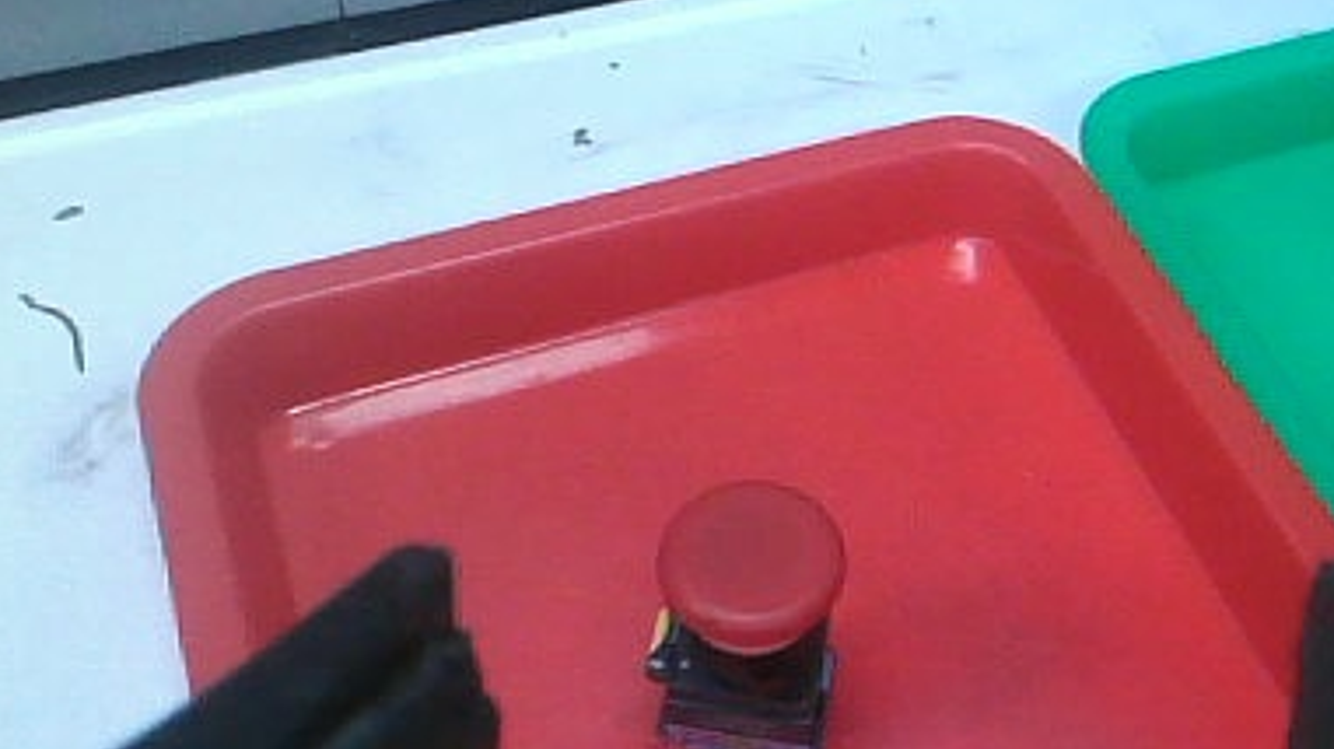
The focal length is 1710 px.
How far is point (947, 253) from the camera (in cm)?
51.7
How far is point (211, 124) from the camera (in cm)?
52.9
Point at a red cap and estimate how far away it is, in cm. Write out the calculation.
Location: (751, 561)
Edge pixels: (689, 500), (813, 624)
Apparent size = sqrt((813 - 689)^2 + (624 - 500)^2) = 175 px
Real size ≈ 3.7 cm
Depth = focal length * real size / apparent size = 1710 * 3.7 / 175 = 36.2 cm
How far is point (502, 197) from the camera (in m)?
0.52
